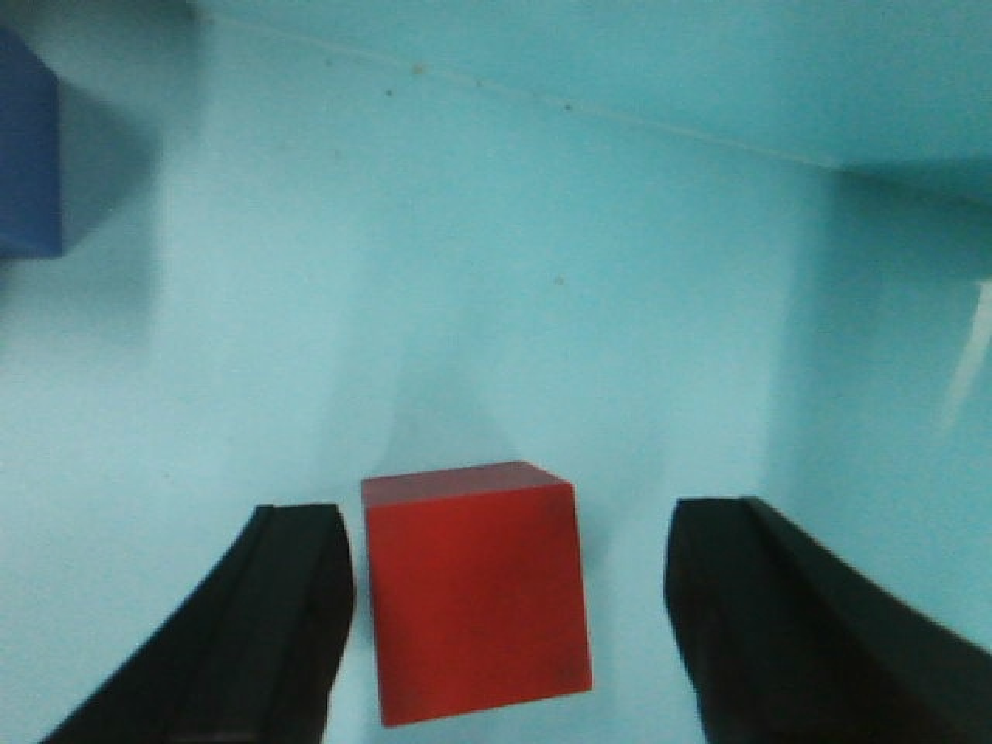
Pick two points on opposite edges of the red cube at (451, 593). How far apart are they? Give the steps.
Physical size: about 3.6 cm
Endpoints: (372, 601), (584, 581)
Size in the image = sqrt((584 - 372)^2 + (601 - 581)^2) = 213 px
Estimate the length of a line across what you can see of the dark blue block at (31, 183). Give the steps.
Physical size: about 3.6 cm
Endpoints: (31, 50), (31, 258)
Size in the image = 258 - 50 = 208 px
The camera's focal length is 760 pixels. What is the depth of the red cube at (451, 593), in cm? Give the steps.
Depth = focal length * physical size / size in the image = 760 * 3.6 / 213 = 12.8 cm
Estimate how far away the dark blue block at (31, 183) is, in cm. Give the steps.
Depth = focal length * physical size / size in the image = 760 * 3.6 / 208 = 13.2 cm
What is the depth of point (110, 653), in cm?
15.3
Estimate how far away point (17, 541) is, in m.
0.15
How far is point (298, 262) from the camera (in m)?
0.16
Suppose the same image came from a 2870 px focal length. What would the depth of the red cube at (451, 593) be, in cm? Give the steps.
Depth = focal length * physical size / size in the image = 2870 * 3.6 / 213 = 48.5 cm
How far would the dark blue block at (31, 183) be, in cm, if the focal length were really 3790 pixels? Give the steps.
Depth = focal length * physical size / size in the image = 3790 * 3.6 / 208 = 65.6 cm
